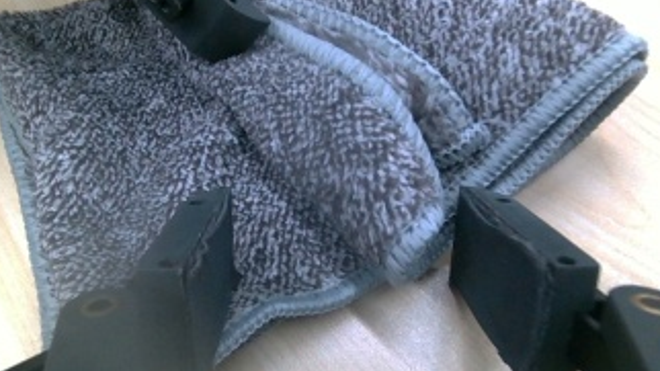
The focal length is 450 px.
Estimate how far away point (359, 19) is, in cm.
9.6
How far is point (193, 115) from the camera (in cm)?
10.3
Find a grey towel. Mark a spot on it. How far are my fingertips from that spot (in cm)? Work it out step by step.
Where the fingertips would meet: at (339, 220), depth ≈ 11.2 cm
Grey towel: at (431, 74), depth ≈ 8.9 cm
Ahead = object depth - fingertip depth = 8.9 - 11.2 = -2.3 cm
Right of the fingertips ≈ 1.6 cm
Down from the fingertips ≈ -3.0 cm
Total distance = √(ahead² + right² + down²) = √((-2.3)² + 1.6² + (-3.0)²) = 4.1 cm
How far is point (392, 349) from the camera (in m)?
0.101
